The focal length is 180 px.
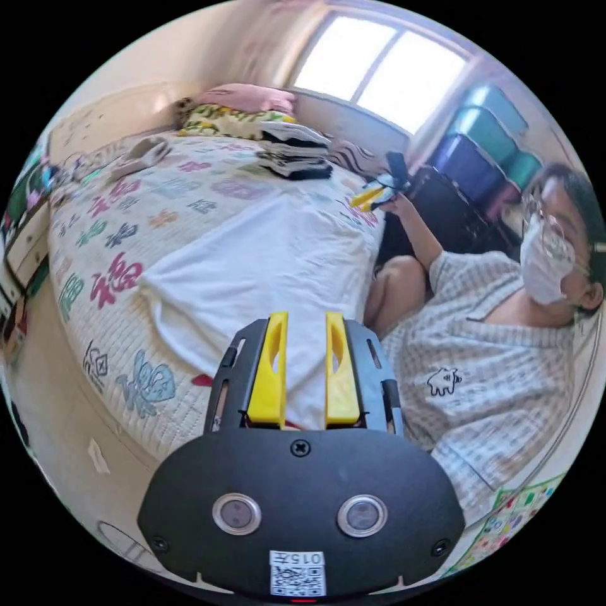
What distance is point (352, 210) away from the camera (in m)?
0.634

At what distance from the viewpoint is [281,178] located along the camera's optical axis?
58.2 centimetres

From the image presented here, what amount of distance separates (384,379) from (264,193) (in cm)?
59.2

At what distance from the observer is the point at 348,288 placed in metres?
0.366

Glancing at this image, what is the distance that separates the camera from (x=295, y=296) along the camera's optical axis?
0.996ft

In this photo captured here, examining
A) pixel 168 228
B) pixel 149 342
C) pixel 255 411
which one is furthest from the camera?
pixel 168 228

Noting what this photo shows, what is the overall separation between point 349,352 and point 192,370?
0.207 meters

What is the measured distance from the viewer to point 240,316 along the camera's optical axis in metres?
0.246

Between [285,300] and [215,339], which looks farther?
[285,300]

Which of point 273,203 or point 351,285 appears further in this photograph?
point 273,203

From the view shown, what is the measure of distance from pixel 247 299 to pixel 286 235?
0.215 m

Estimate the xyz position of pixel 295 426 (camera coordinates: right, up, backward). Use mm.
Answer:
(-14, -147, -195)

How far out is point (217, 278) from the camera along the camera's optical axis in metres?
0.275

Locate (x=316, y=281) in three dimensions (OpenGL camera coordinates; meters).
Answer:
(0.021, 0.053, -0.340)

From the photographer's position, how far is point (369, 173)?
110.6cm

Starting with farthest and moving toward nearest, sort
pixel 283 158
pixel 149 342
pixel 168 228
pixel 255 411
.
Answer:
pixel 283 158 → pixel 168 228 → pixel 149 342 → pixel 255 411

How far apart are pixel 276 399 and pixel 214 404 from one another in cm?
2.7

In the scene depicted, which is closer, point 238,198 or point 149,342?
point 149,342

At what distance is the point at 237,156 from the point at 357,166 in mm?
975

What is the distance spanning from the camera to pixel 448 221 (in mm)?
876

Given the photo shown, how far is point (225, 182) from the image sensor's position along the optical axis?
45.5 cm

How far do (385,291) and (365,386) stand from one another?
1.764ft

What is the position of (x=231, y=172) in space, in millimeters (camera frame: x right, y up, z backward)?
(-277, 509, -505)
